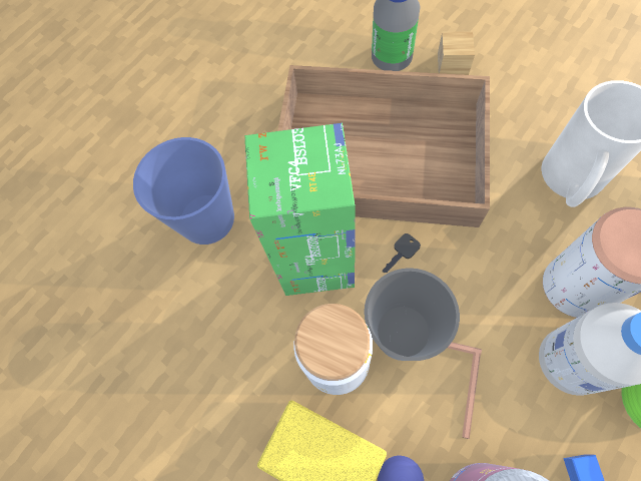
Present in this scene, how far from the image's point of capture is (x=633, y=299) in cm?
49.3

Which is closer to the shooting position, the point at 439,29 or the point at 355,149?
the point at 355,149

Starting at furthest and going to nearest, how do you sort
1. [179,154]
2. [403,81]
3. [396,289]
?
[403,81]
[179,154]
[396,289]

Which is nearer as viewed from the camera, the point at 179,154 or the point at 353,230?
the point at 353,230

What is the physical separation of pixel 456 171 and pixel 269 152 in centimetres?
27.7

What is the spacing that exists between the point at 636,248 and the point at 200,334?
0.40m

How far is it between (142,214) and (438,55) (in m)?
0.41

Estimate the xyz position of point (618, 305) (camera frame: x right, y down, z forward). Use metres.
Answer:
(0.238, 0.052, 0.394)

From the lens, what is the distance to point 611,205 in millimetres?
532

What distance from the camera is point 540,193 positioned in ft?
1.78

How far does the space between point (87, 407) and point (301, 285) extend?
9.62 inches

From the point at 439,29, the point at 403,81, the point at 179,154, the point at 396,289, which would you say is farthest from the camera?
the point at 439,29

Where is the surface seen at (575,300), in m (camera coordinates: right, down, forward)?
(0.235, 0.055, 0.454)

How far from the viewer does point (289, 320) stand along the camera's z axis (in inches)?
19.99

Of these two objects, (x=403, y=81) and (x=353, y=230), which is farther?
(x=403, y=81)

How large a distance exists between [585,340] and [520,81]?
1.142ft

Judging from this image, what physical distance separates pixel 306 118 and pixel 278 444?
366mm

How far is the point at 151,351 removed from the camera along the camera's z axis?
505mm

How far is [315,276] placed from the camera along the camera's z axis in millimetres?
467

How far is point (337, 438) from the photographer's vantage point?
16.97 inches

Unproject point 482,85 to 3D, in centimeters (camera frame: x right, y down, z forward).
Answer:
(18.3, -17.6, 55.8)

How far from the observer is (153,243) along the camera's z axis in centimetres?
55.0

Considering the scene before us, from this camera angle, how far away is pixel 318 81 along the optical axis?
587 millimetres
